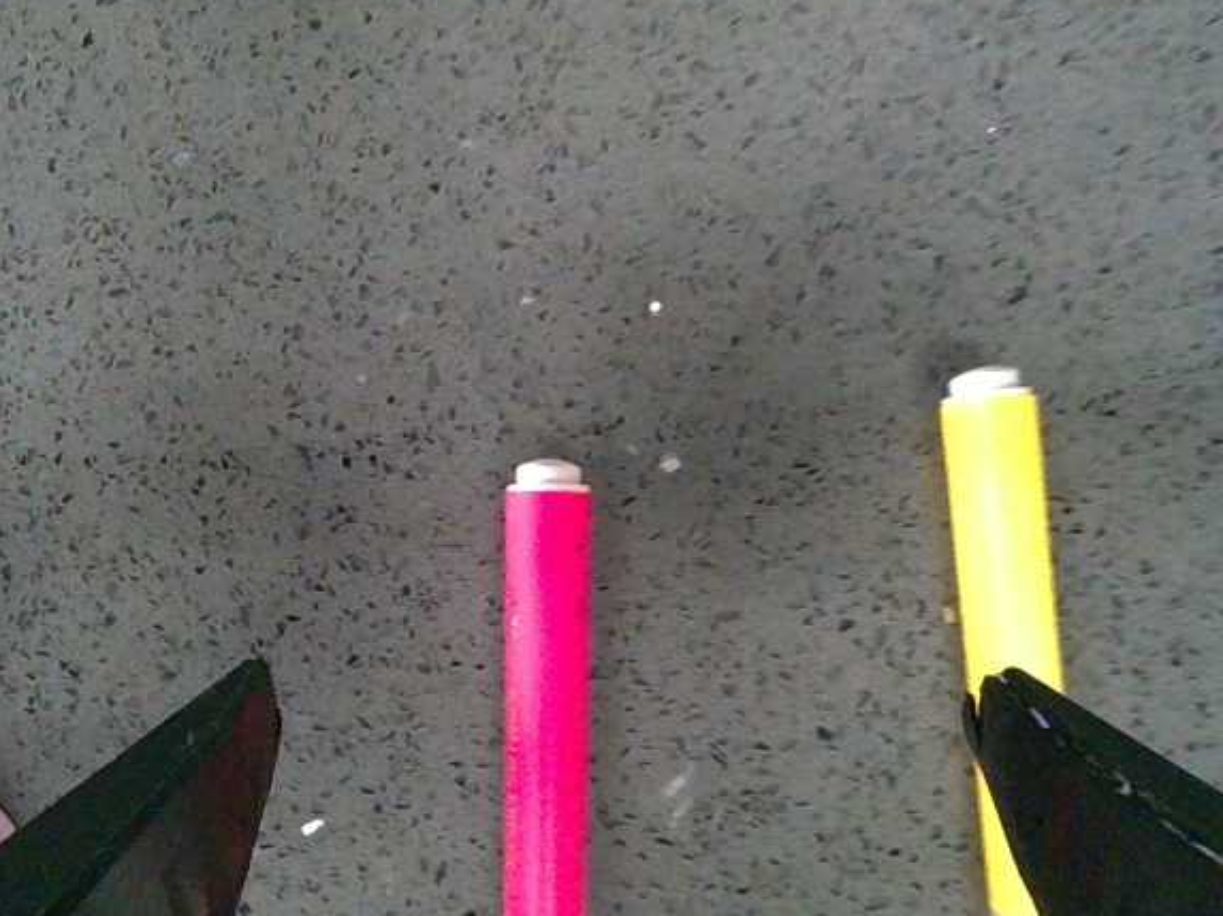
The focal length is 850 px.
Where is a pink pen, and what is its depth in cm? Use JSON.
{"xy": [547, 500], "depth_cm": 15.5}
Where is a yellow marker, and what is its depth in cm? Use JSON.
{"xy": [993, 436], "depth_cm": 14.7}
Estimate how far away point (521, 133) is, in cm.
16.9
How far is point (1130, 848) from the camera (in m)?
0.07
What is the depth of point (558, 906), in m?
0.15
